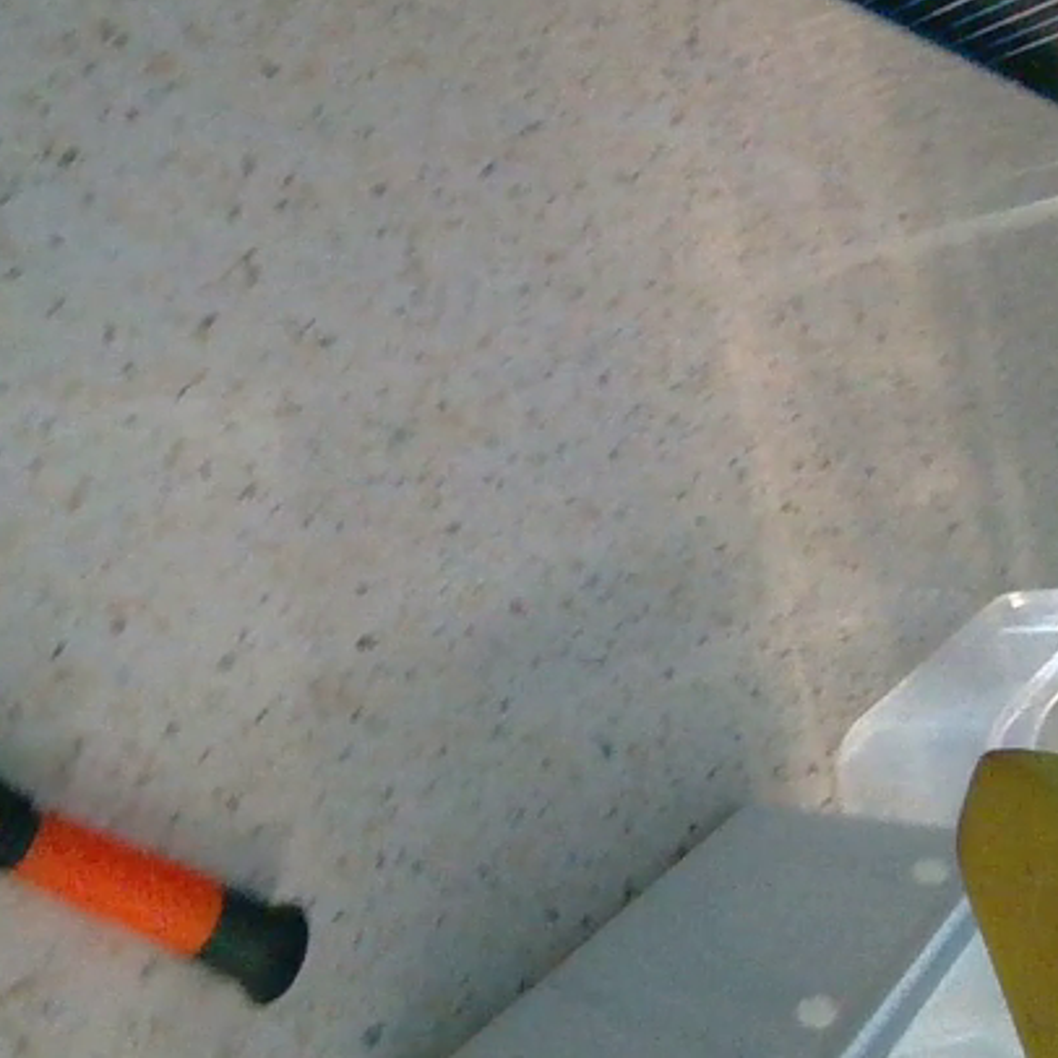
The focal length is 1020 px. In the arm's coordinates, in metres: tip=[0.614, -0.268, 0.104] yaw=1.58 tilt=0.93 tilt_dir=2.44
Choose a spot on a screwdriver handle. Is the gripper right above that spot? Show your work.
Screwdriver handle: at (1, 829)
Spot straight below the gripper: (97, 724)
Gap right in the picture ≈ -0.017 m
Gap up in the picture ≈ -0.013 m
Picture right, in the arm's axes = (cos(yaw), sin(yaw)) = (cos(1.58), sin(1.58)) = (-0.009, 1.000)
Picture up, in the arm's axes = (-sin(yaw), cos(yaw)) = (-1.000, -0.009)
Move = gap right × picture right + gap up × picture up = -0.017 × (-0.009, 1.000) + (-0.013) × (-1.000, -0.009) = (0.013, -0.017) m
Goal = tip + move = (0.614, -0.268) + (0.013, -0.017) = (0.627, -0.285) m
Distance to move = √(0.013² + (-0.017)²) = 0.021 m
Lined up (within 0.02 m)? 0.021 ≥ 0.02, so no
